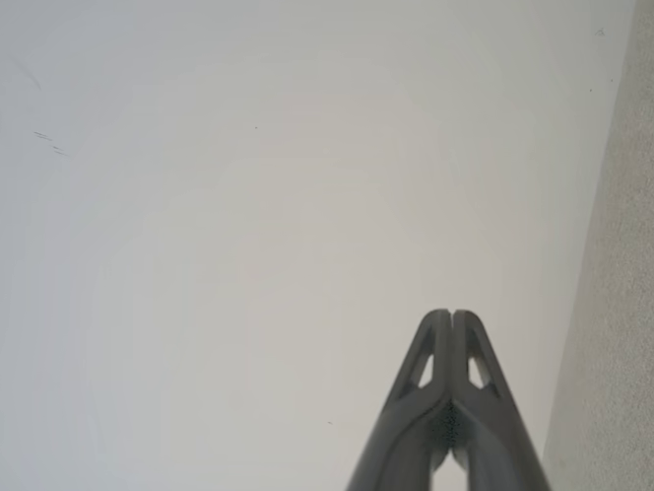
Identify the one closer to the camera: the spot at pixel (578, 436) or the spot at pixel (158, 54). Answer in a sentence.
The spot at pixel (578, 436) is closer to the camera.
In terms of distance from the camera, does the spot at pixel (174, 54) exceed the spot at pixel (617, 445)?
yes
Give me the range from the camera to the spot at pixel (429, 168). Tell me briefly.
0.533 metres or so.
